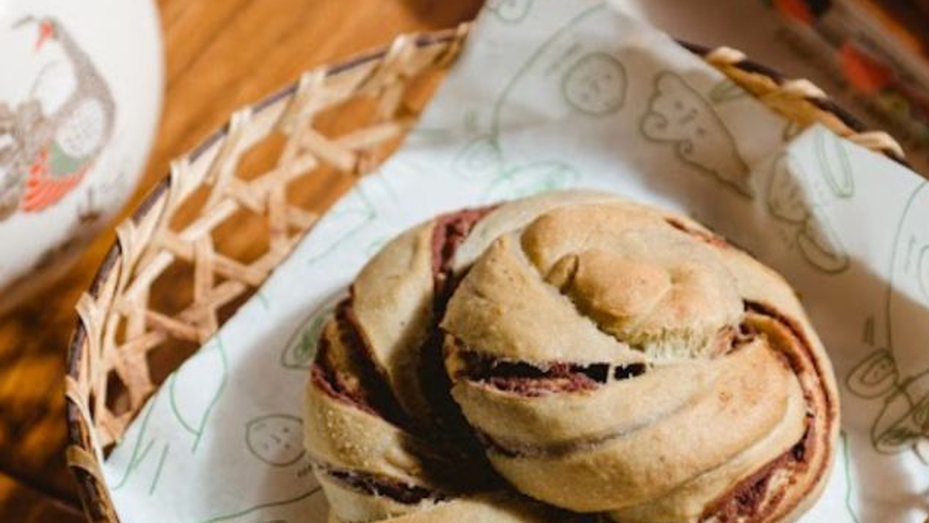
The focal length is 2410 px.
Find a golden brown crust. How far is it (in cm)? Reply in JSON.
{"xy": [561, 421], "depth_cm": 47.0}
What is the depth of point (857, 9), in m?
0.572
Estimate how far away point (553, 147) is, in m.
0.574
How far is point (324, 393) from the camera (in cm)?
49.7
